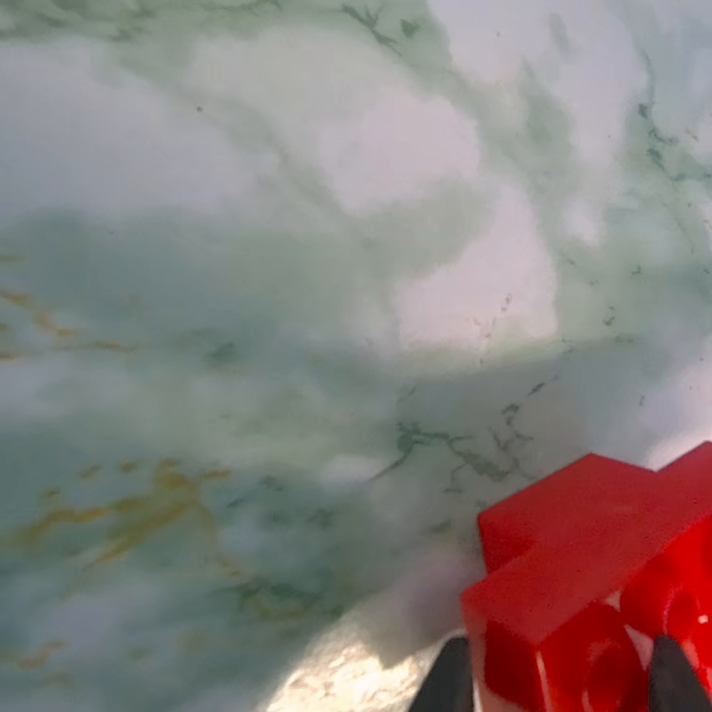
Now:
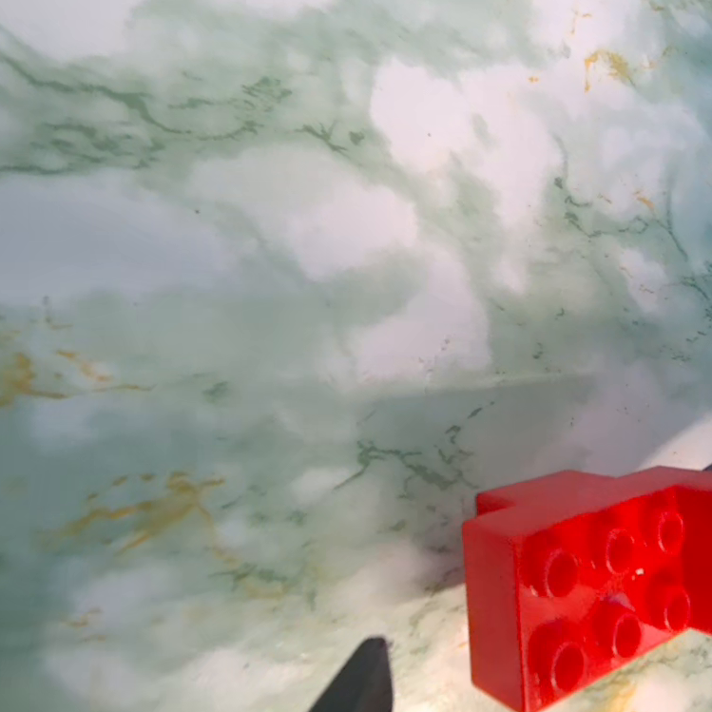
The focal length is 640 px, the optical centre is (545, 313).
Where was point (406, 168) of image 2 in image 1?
[469, 75]
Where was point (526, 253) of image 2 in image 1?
[602, 195]
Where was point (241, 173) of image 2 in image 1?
[260, 62]
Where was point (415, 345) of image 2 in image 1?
[471, 303]
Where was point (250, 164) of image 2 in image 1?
[272, 51]
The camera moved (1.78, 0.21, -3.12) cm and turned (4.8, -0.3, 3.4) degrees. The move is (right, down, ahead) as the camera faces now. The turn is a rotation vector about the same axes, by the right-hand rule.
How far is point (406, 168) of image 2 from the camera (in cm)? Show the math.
Same point in image 1: (469, 75)
Lens distortion: small, but non-square pixels can throw off triangulation
Estimated depth ≈ 15.5 cm
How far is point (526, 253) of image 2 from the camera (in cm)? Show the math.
Same point in image 1: (602, 195)
Lens distortion: small, but non-square pixels can throw off triangulation
Estimated depth ≈ 17.6 cm
